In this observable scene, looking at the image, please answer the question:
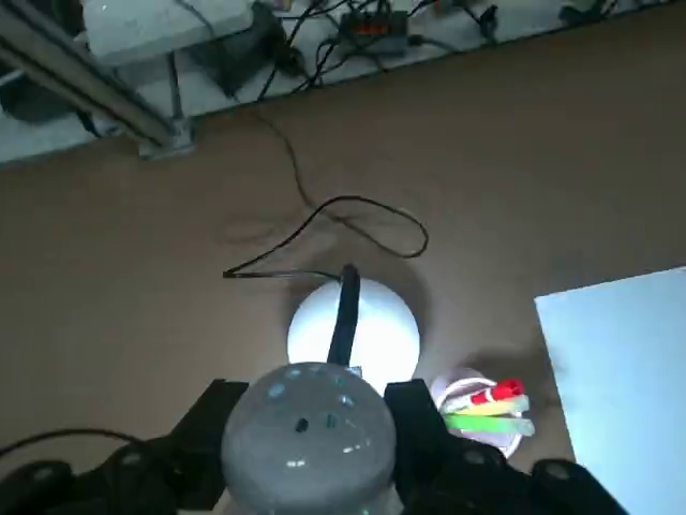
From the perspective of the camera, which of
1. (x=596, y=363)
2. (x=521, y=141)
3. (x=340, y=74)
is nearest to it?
(x=596, y=363)

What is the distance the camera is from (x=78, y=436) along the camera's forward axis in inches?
22.55

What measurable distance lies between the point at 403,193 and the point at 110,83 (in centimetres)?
36.6

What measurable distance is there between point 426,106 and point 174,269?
0.41 meters

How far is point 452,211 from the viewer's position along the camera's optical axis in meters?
0.54

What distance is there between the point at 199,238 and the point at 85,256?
0.580ft

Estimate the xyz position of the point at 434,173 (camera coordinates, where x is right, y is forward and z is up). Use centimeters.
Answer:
(11.7, 54.7, 11.7)

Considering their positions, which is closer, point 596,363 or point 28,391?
point 596,363

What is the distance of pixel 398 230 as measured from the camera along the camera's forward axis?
0.55m

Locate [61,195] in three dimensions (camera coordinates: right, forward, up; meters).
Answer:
(-0.422, 0.610, 0.098)

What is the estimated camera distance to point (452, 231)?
0.54m

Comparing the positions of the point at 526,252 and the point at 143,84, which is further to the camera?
the point at 143,84

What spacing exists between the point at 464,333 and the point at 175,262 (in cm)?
40.3

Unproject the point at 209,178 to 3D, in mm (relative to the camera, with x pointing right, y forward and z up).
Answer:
(-193, 584, 118)

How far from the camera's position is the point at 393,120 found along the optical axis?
560mm

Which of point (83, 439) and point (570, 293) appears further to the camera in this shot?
point (83, 439)

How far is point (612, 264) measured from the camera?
1.675 feet

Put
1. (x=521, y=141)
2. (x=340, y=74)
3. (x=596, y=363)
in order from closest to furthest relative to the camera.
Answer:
1. (x=596, y=363)
2. (x=521, y=141)
3. (x=340, y=74)

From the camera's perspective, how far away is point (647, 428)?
48.9 centimetres

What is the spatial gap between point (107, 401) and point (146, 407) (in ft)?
0.19

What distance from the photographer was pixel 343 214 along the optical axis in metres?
0.56

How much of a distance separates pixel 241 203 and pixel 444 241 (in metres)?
0.28

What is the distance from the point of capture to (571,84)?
1.759 feet
